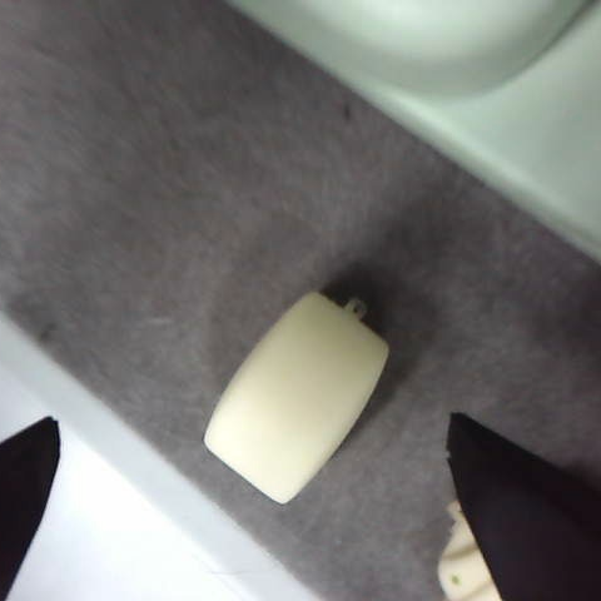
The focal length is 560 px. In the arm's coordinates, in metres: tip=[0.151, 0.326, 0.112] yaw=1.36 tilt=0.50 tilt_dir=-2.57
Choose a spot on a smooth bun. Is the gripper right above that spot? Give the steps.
Smooth bun: at (298, 395)
Going straight down, the gripper lands at: (304, 400)
Error right in the picture ≈ -0.001 m
Error up in the picture ≈ 0.002 m
Picture right, in the arm's axes = (cos(yaw), sin(yaw)) = (cos(1.36), sin(1.36)) = (0.209, 0.978)
Picture up, in the arm's axes = (-sin(yaw), cos(yaw)) = (-0.978, 0.209)
Move = error right × picture right + error up × picture up = -0.001 × (0.209, 0.978) + 0.002 × (-0.978, 0.209) = (-0.002, -0.001) m
New position = tip + move = (0.151, 0.326) + (-0.002, -0.001) = (0.149, 0.325) m
Length of the move = √((-0.002)² + (-0.001)²) = 0.002 m
Lined up (within 0.02 m)? 0.002 < 0.02, so yes
